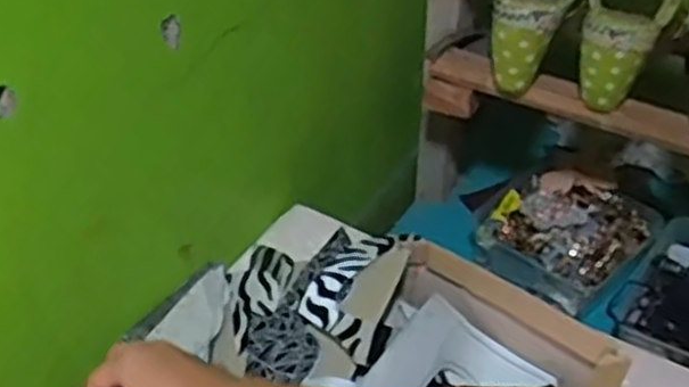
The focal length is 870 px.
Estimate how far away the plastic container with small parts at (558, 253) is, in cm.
95.7
